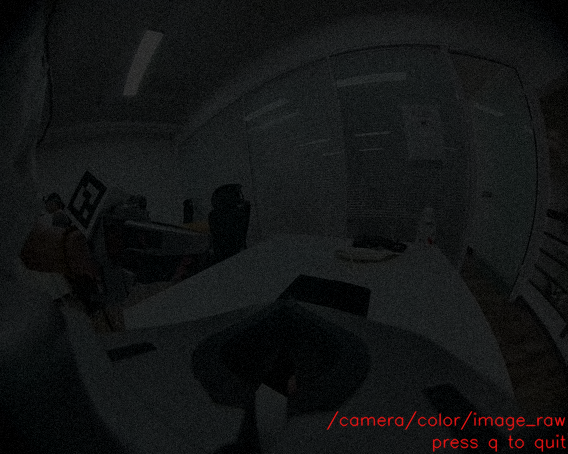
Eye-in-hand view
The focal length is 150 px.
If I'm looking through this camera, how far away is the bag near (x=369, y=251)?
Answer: 20.8 in.
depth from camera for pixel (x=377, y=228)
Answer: 45.1 in.
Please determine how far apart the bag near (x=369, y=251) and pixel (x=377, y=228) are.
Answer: 30.9 in.
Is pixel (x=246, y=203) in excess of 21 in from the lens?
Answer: Yes.
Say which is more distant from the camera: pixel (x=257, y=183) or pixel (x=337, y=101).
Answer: Pixel (x=257, y=183).
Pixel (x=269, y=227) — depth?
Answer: 70.3 in.
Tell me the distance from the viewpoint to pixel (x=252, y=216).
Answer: 74.1 in.
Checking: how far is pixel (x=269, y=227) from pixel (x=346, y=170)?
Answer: 42.0 in.
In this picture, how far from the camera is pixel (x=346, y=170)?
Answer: 45.8 in.
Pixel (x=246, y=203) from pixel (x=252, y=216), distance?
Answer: 27.9 in.
